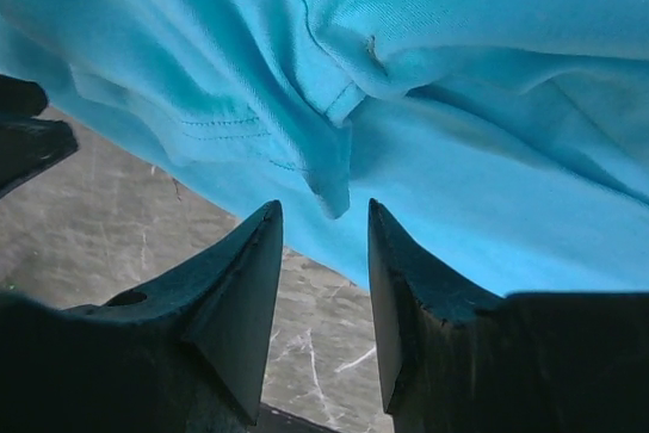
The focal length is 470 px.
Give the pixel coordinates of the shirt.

(486,48)

